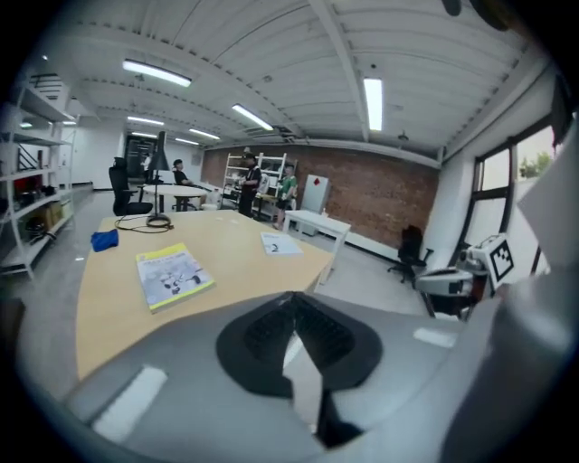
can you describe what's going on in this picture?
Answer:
it's a wide fisheye view of a bright room with light wood tables, office chairs and metal shelves along the left. a few people are in the background, with one seated and others standing. a gripper fills the bottom of the view, and there's a book and a small blue item on the nearest table.
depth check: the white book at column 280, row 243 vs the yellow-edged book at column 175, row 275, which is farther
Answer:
white book
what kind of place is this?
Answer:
an indoor workshop or office space
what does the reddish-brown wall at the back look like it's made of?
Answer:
it looks like it's made of brick.
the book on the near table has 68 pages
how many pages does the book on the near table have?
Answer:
68 pages
